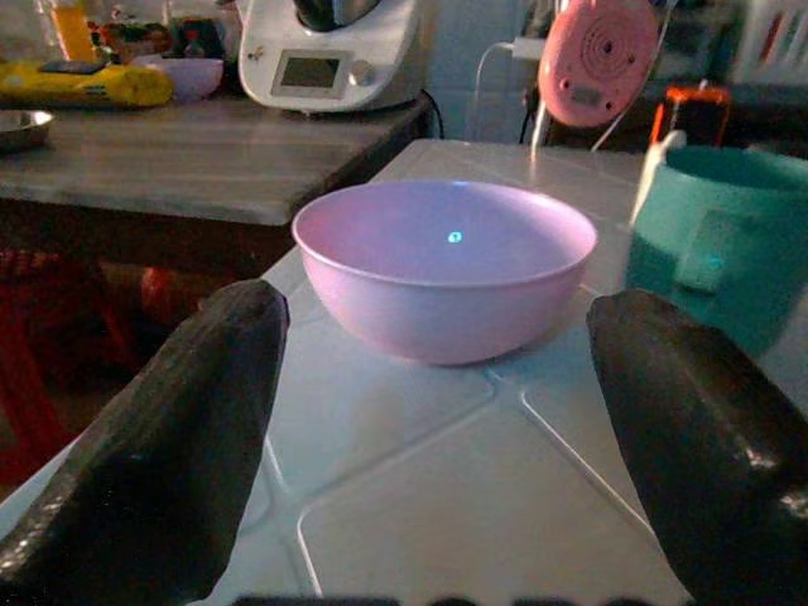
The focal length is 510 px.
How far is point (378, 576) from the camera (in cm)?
14.5
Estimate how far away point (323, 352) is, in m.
0.248
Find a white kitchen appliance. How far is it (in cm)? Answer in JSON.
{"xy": [331, 52], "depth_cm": 81.2}
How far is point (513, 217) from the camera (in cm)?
29.1
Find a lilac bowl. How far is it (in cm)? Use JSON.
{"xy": [443, 265], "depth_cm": 30.3}
